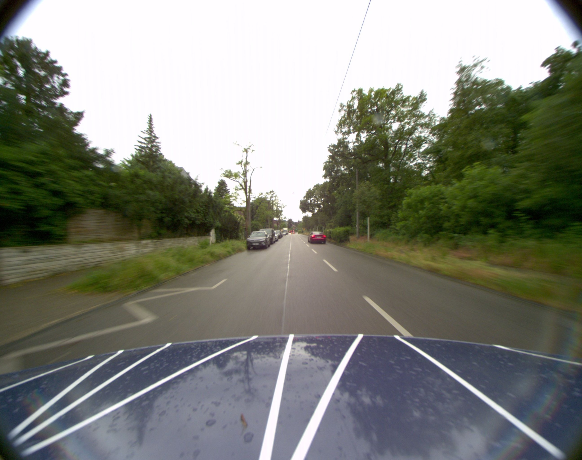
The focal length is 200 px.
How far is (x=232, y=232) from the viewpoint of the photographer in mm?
28756

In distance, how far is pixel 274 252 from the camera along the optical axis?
52.9 ft

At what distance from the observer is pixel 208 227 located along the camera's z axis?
20.3 metres

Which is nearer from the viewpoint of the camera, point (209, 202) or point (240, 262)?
point (240, 262)

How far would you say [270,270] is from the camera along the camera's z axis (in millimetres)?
8855

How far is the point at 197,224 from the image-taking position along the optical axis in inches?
724

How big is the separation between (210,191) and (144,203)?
7.38 metres

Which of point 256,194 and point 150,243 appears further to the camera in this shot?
point 256,194

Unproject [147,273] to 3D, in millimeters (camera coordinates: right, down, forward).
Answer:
(-4317, 1221, 6095)

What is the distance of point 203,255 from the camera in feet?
37.1

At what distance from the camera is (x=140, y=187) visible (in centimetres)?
1188

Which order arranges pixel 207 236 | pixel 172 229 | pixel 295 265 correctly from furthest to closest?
pixel 207 236 → pixel 172 229 → pixel 295 265

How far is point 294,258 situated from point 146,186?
35.7 ft

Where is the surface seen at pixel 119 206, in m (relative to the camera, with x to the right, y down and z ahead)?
(-8.67, -1.28, 10.24)

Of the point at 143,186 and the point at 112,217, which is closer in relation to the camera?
the point at 112,217

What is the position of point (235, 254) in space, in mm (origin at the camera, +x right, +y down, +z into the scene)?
(-4245, 1639, 15248)

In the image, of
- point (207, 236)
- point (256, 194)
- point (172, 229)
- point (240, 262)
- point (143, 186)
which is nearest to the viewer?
point (240, 262)

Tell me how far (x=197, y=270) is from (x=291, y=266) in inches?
167

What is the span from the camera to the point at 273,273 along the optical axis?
8.15 metres

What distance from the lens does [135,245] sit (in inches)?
435

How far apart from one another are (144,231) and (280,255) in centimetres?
845

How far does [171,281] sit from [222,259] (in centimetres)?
492

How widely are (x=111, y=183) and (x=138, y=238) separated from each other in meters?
3.26
